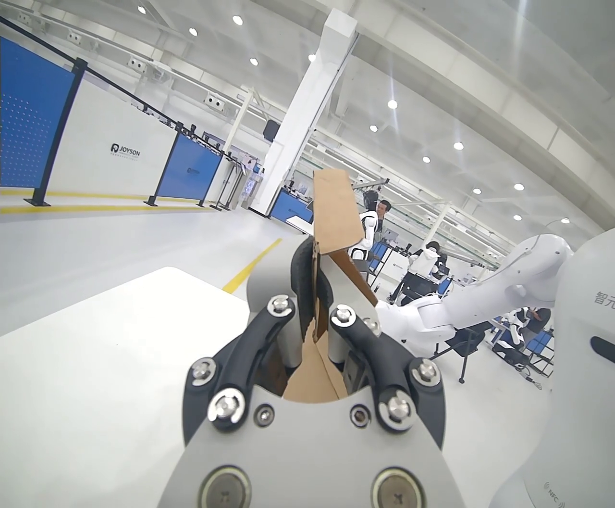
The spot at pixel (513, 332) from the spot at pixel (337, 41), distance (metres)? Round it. distance from the spot at pixel (513, 332) to the spot at pixel (337, 41) is roughly 6.3 m
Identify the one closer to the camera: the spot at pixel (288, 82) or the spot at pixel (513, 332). Depth-wise, of the spot at pixel (288, 82) and the spot at pixel (513, 332), the nearer is the spot at pixel (513, 332).
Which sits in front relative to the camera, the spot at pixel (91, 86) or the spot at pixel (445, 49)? Between the spot at pixel (91, 86) and the spot at pixel (445, 49), the lens is nearest to the spot at pixel (91, 86).
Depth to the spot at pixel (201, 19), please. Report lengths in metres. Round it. From where the picture was taken, the spot at pixel (201, 19) is about 4.2 m away.
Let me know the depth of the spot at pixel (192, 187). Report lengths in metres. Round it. The camera is separated from the spot at pixel (192, 187) by 3.7 m.
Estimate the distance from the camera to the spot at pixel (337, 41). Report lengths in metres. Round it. The camera sees the spot at pixel (337, 41) at a depth of 3.8 m.
